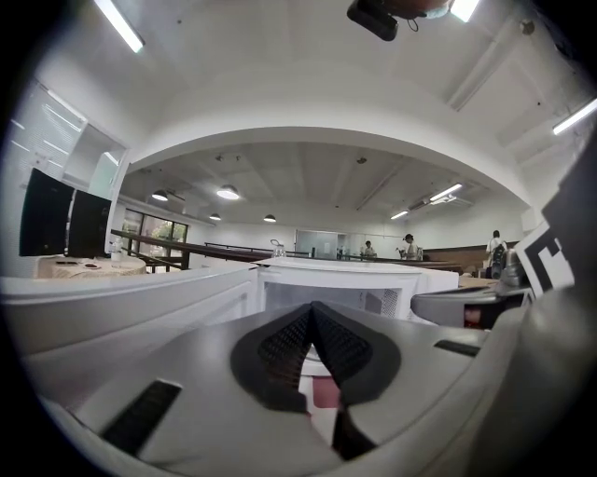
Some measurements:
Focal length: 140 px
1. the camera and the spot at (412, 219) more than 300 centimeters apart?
Yes.
